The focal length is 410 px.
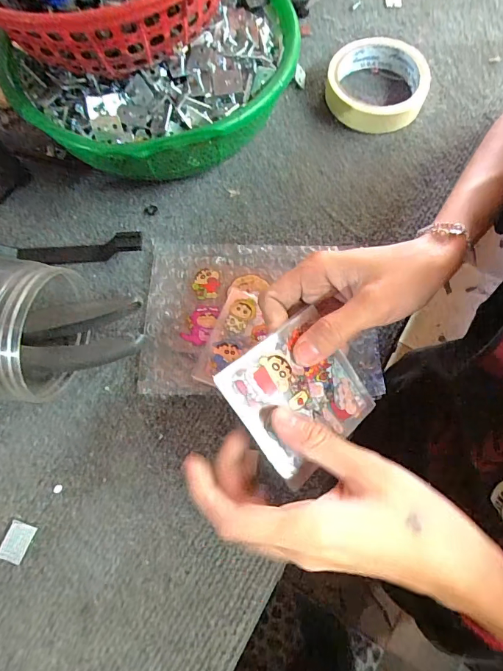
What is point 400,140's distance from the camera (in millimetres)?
371

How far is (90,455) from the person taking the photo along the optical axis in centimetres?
29.3

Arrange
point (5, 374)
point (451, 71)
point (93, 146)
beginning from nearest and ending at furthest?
point (5, 374) < point (93, 146) < point (451, 71)

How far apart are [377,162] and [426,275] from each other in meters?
0.183

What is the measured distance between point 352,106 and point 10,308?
32.2cm

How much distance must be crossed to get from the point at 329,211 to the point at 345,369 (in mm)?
165

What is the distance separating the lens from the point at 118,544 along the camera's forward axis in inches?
10.75

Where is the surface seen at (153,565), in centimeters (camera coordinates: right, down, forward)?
(-6.2, 14.6, 26.8)

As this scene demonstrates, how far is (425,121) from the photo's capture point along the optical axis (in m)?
0.376

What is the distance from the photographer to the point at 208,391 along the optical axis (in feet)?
0.986

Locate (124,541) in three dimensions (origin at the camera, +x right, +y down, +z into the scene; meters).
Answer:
(-0.082, 0.134, 0.273)

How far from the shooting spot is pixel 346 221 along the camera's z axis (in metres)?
0.347

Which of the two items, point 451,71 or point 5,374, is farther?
point 451,71

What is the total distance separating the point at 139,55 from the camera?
0.271 meters

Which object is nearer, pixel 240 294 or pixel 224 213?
pixel 240 294

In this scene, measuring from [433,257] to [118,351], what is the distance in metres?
0.212

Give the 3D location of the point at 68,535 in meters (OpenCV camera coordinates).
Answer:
(-0.118, 0.130, 0.276)

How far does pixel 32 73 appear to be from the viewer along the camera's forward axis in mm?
319

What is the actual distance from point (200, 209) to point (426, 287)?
0.209 m

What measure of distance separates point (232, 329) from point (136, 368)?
0.077 m

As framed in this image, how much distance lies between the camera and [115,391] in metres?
0.306

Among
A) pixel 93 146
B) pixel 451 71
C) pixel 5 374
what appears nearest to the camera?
pixel 5 374

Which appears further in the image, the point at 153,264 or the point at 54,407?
the point at 153,264
